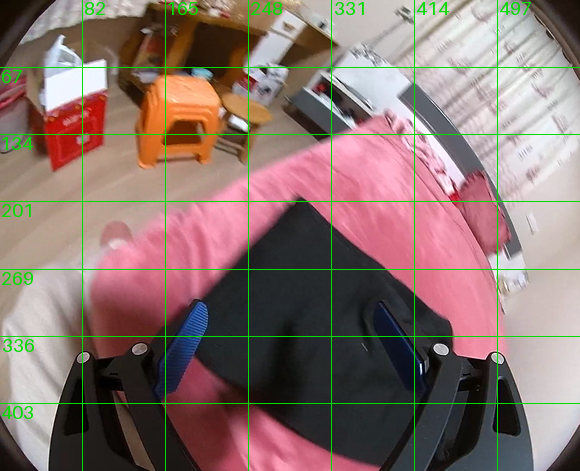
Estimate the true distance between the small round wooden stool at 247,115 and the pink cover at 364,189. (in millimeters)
653 mm
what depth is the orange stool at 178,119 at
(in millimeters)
620 mm
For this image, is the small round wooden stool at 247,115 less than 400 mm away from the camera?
no
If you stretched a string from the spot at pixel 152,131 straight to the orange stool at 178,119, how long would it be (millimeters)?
97 mm
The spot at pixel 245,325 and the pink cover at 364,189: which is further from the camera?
the pink cover at 364,189
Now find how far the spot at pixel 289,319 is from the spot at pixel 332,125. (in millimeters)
1558 mm
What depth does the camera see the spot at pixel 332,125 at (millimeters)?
1451 mm
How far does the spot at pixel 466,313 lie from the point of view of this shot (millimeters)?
450 mm
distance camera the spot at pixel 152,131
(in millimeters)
600 mm
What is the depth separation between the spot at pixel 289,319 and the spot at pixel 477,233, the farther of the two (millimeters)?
1176 mm
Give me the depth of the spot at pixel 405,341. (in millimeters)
73 mm
